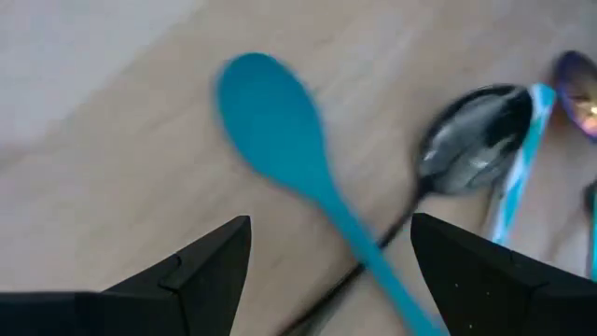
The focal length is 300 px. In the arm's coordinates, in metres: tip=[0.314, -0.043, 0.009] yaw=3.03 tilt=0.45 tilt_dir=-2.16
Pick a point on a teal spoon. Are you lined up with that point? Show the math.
Teal spoon: pixel (298, 177)
Where the gripper would land: (315, 218)
Gap right in the image: about -0.008 m
Gap up in the image: about 0.017 m
Image right, in the arm's axes = (cos(yaw), sin(yaw)) = (cos(3.03), sin(3.03)) = (-0.994, 0.111)
Image up, in the arm's axes = (-sin(yaw), cos(yaw)) = (-0.111, -0.994)
Move = gap right * image right + gap up * image up = -0.008 * (-0.994, 0.111) + 0.017 * (-0.111, -0.994) = (0.006, -0.018) m
Goal = tip + move = (0.314, -0.043) + (0.006, -0.018) = (0.320, -0.061) m
Length of the move = sqrt(0.006^2 + (-0.018)^2) = 0.019 m
Lined up (within 0.02 m)? 0.019 < 0.02, so yes
